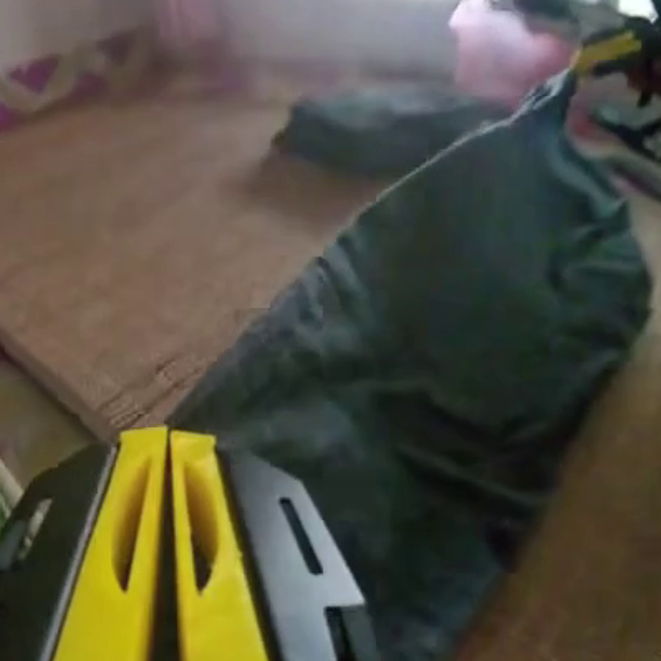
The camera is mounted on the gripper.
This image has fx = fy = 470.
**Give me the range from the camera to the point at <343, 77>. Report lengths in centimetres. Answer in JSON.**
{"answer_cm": 171.0}

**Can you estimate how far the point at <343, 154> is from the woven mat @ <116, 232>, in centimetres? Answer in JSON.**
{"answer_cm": 44.3}

